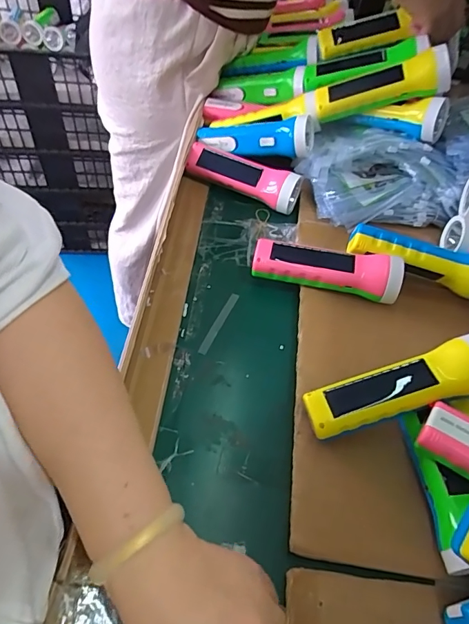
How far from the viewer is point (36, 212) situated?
0.309 meters

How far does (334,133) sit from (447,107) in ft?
0.442

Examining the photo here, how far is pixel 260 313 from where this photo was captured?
0.497 metres

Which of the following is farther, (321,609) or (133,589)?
(321,609)

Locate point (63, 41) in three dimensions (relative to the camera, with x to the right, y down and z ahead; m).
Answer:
(-0.430, -0.681, 1.097)

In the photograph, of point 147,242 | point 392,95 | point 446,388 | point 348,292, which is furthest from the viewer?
point 147,242

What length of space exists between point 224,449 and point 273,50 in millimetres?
599

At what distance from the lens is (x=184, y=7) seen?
1.930 ft

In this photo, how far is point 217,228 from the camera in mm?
580

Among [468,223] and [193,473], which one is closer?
[193,473]

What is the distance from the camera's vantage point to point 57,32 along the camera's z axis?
108.7 cm

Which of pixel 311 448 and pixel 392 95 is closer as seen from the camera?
pixel 311 448

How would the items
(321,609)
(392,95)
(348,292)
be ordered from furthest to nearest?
1. (392,95)
2. (348,292)
3. (321,609)

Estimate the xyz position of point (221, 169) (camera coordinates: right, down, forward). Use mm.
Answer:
(-18, -195, 596)

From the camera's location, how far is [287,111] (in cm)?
58.6

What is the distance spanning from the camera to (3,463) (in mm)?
281

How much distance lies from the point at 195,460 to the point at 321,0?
27.85 inches

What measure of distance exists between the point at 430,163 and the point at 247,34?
344mm

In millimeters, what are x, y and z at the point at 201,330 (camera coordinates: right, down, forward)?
(-36, 20, 480)

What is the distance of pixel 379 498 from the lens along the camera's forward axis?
0.374 m

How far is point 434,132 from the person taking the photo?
21.26 inches

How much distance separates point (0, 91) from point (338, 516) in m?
1.134

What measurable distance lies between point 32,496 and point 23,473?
0.68 inches
